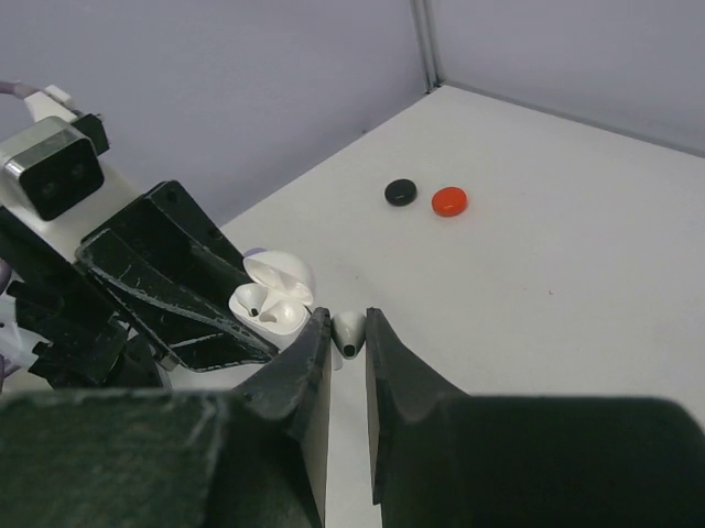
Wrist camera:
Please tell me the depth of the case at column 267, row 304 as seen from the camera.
Approximately 21.4 centimetres.

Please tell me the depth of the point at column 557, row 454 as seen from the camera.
Approximately 3.1 centimetres.

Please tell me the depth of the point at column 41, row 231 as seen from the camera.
Approximately 23.2 centimetres.

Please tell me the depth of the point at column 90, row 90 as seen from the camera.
Approximately 61.7 centimetres.

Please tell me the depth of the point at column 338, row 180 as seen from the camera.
Approximately 73.8 centimetres.

